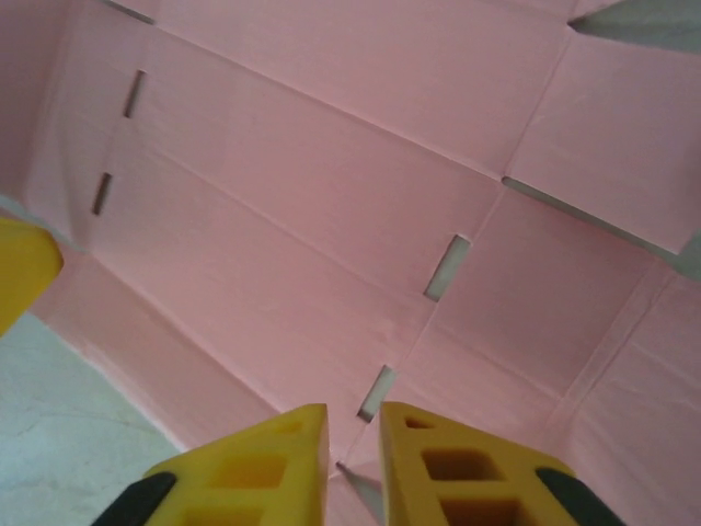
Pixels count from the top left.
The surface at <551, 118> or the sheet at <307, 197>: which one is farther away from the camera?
the sheet at <307, 197>
